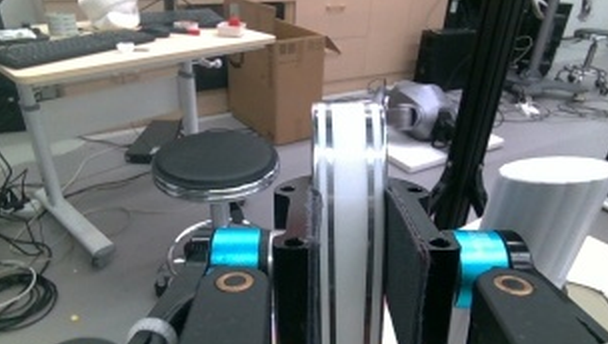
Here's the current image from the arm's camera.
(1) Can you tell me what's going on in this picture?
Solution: A black gripper with bright blue parts holds a white and silver object in a cluttered workspace with a desk, a round stool, a cardboard box and loose cables.
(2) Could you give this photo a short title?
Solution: Gripper at work in a cluttered lab
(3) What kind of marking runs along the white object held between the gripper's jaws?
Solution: It has shiny silver stripes running along its length on both sides.
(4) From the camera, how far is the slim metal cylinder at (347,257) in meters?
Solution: 0.09 metres
